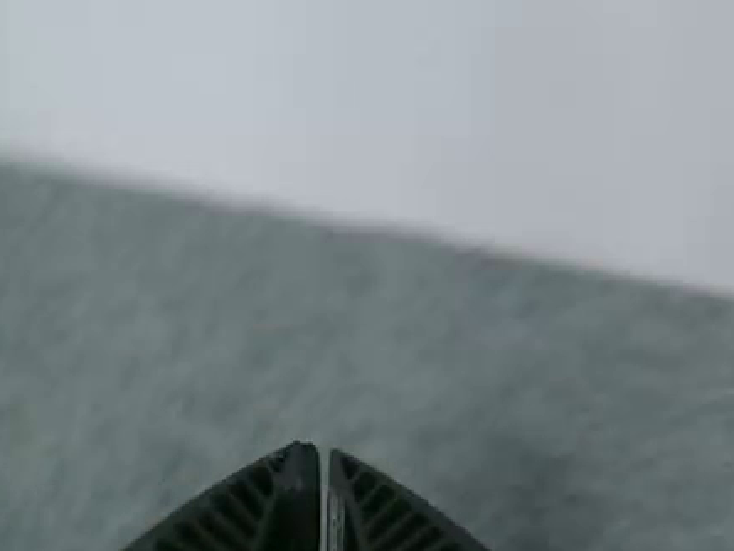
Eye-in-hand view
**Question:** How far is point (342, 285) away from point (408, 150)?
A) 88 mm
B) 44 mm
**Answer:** A

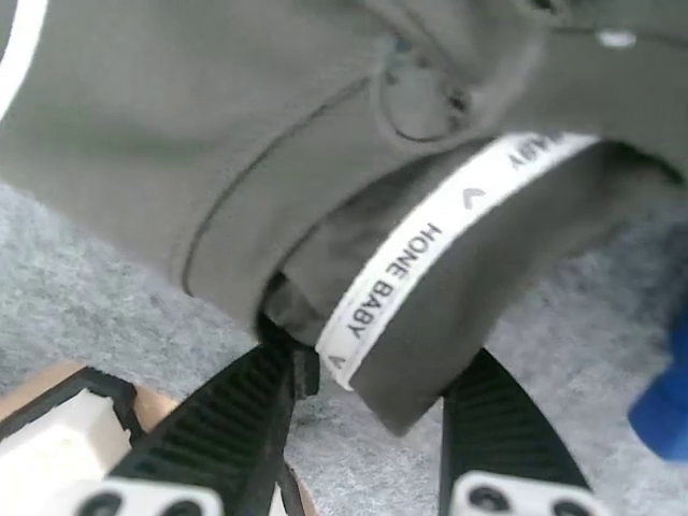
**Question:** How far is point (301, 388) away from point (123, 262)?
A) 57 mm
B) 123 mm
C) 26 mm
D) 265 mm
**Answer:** A

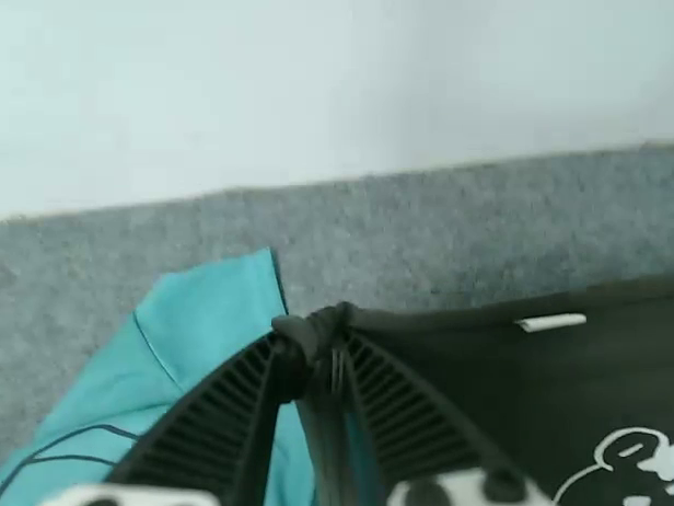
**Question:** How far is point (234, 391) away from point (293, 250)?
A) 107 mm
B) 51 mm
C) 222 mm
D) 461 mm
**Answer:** C

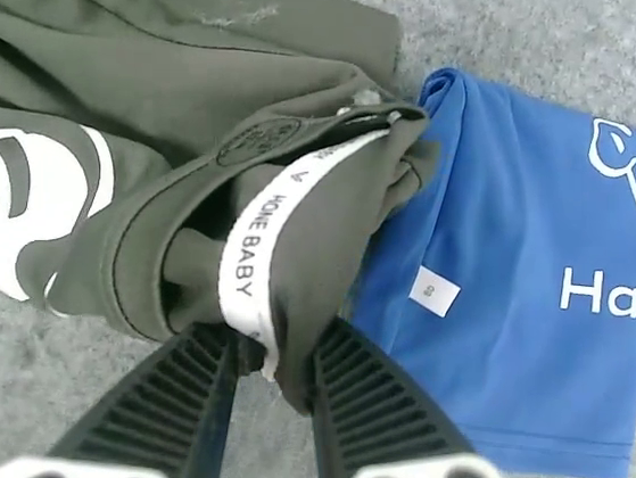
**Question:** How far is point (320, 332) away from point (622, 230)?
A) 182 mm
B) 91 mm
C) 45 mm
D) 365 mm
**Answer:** A

